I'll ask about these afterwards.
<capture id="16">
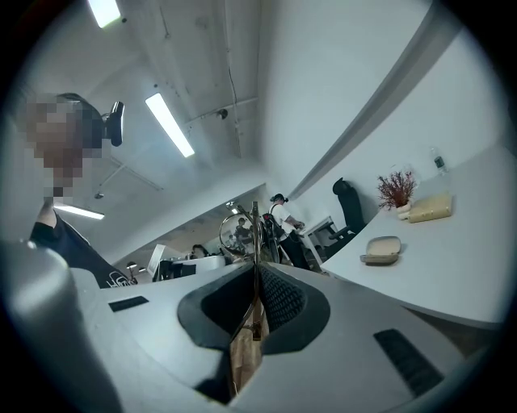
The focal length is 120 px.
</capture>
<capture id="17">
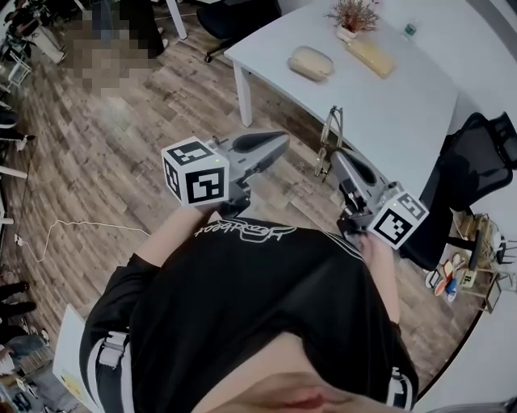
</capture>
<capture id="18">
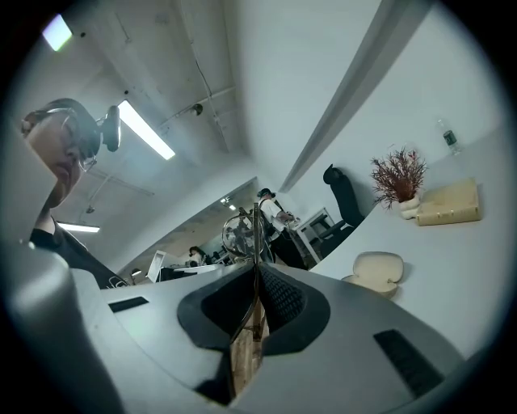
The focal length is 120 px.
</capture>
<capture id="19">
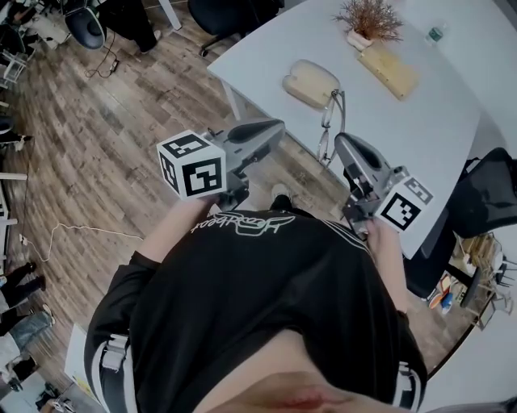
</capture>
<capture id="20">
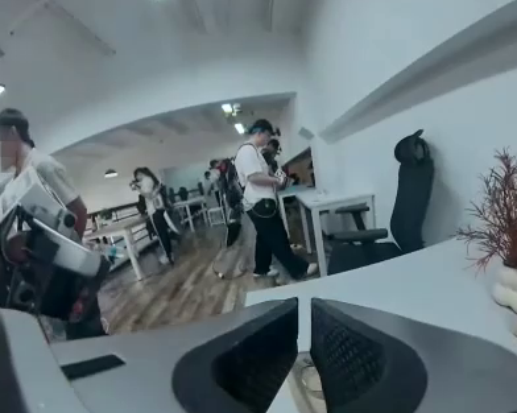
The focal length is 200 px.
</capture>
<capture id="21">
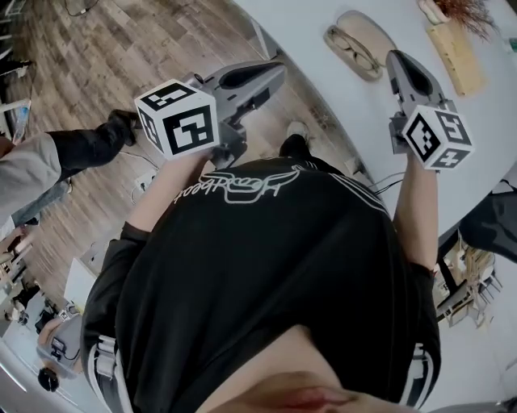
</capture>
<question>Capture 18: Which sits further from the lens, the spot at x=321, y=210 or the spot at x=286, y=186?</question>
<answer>The spot at x=286, y=186</answer>
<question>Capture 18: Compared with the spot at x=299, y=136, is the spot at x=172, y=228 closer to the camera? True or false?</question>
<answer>False</answer>
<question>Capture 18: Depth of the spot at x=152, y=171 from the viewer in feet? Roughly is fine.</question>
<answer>Around 7 ft</answer>
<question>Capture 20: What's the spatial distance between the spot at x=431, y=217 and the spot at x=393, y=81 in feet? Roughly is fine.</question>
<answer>Around 3 ft</answer>
